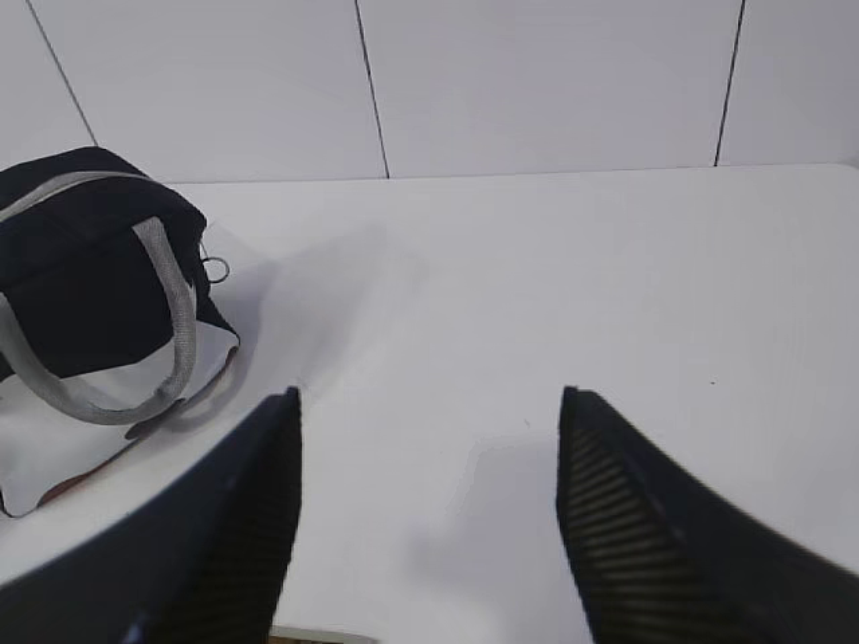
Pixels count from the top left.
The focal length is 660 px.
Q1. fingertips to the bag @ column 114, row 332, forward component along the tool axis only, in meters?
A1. 0.328m more.

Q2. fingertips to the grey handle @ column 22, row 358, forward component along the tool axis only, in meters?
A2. 0.286m more.

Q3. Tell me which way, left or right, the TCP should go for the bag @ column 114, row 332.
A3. From what I can see, left.

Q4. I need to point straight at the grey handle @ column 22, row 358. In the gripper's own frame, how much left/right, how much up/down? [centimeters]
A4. Move the gripper 25.9cm left and 14.3cm down.

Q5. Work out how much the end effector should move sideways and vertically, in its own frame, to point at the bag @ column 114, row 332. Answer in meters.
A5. Move the gripper 0.217m left and 0.146m down.

